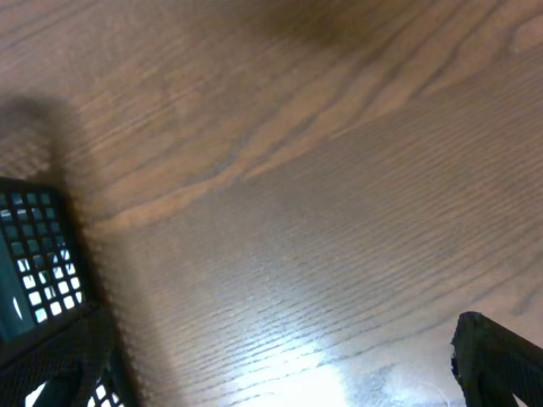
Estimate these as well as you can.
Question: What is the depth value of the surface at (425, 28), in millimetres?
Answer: around 270 mm

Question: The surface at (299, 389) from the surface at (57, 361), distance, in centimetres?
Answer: around 26 cm

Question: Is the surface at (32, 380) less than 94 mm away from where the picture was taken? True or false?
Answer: true

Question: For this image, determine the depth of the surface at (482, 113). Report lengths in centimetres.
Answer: around 27 cm

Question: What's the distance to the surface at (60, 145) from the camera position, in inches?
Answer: around 13 in

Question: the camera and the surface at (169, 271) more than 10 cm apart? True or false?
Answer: true

